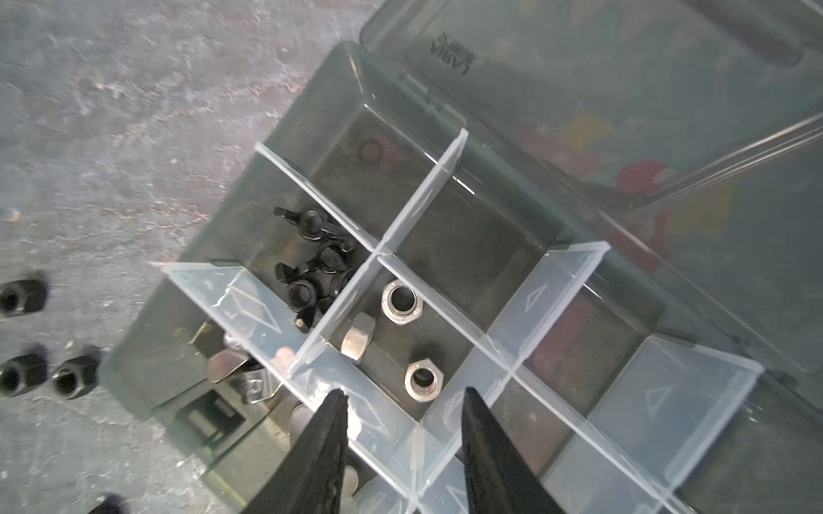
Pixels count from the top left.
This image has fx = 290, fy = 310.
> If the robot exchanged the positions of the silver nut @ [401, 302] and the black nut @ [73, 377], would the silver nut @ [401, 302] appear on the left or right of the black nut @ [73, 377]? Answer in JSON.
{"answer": "left"}
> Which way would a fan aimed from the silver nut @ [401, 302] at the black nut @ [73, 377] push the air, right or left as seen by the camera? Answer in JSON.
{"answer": "left"}
